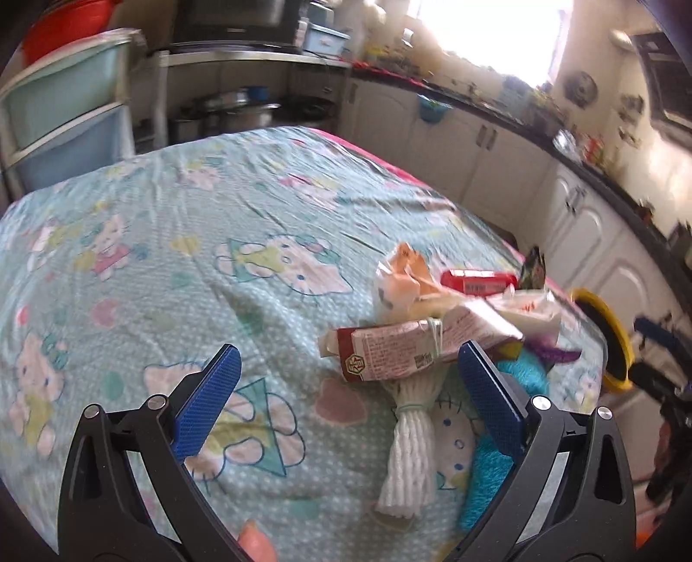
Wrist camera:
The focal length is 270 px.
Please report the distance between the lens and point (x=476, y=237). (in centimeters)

37.1 cm

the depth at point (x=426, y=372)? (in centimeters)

16.3 cm

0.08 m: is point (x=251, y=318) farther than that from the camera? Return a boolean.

true

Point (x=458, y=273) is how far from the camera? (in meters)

0.256 m

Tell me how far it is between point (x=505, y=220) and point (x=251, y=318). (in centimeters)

167.0 cm

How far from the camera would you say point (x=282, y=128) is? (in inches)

22.2 in

